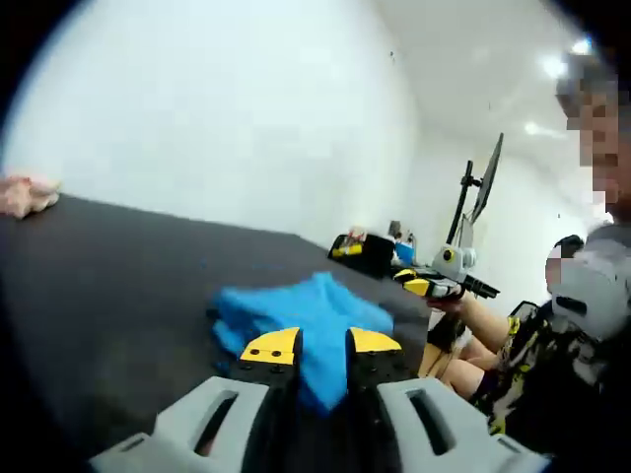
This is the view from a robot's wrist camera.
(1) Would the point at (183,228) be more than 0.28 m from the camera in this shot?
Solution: Yes
